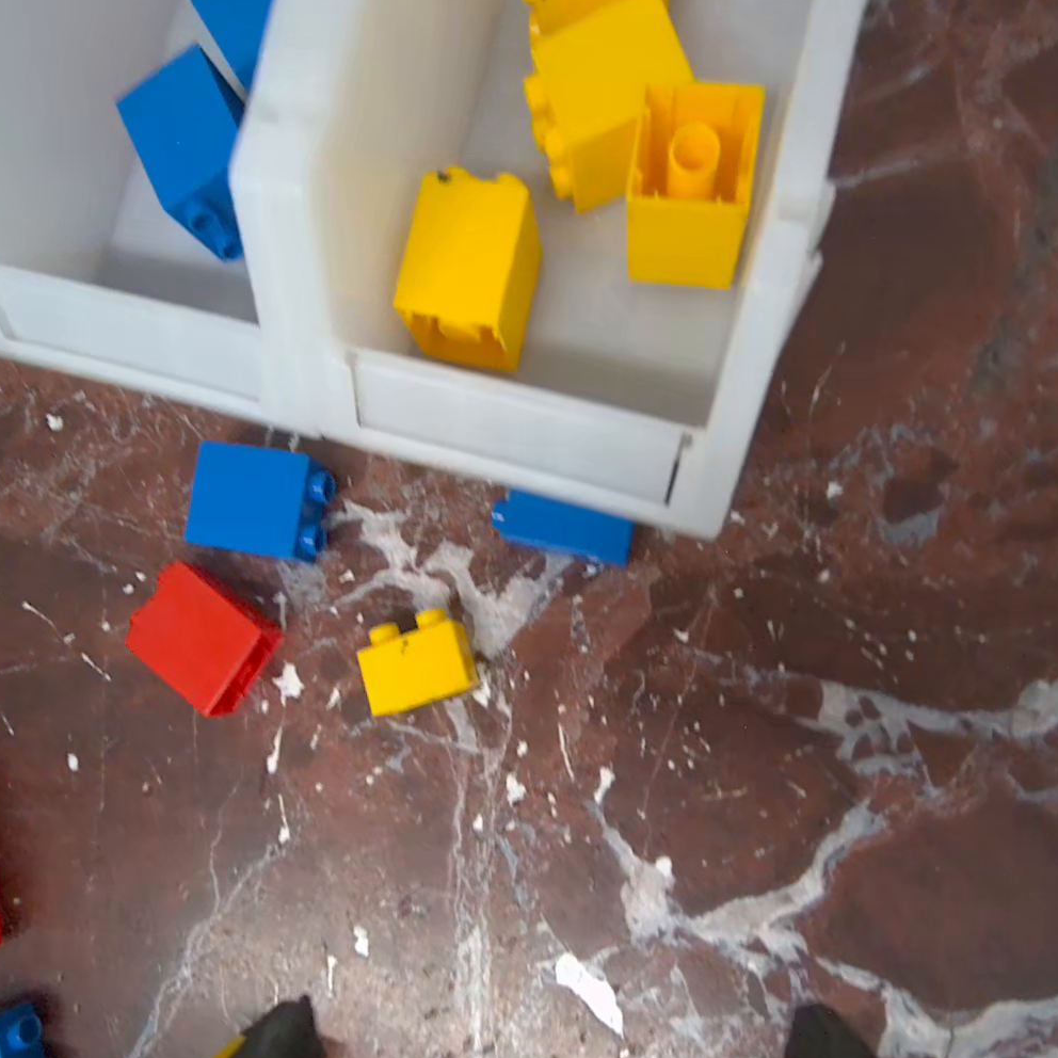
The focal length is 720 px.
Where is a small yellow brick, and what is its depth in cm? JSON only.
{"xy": [415, 666], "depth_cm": 21.9}
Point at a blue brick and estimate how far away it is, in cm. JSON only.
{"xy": [259, 493], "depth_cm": 23.1}
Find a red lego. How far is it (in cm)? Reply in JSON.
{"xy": [202, 639], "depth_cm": 23.0}
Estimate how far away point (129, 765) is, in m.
0.248
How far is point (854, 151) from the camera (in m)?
0.226
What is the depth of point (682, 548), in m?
0.226
